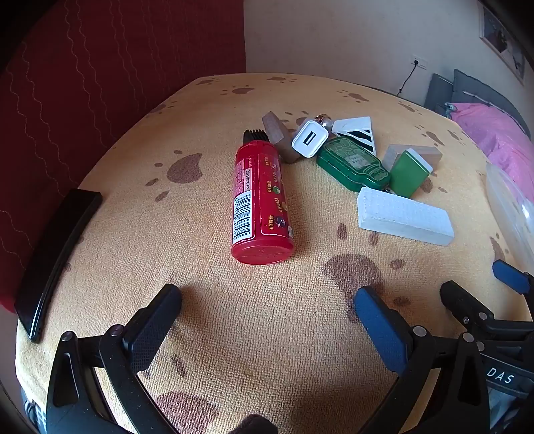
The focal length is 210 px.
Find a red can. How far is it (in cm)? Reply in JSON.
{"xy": [262, 232], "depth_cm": 10.3}
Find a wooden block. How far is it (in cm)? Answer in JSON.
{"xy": [431, 154], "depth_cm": 15.9}
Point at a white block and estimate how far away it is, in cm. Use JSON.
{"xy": [384, 213], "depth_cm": 12.8}
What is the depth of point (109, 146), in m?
0.223
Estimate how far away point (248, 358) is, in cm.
9.0
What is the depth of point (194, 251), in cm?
12.6
